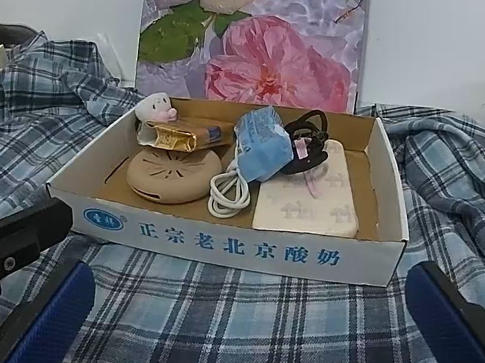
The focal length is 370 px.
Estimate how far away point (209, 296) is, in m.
0.210
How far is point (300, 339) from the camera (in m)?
0.183
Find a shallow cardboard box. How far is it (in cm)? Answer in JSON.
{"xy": [109, 210], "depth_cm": 22.6}
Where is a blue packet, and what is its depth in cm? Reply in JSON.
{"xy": [263, 148], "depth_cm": 27.9}
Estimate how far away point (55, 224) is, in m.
0.129
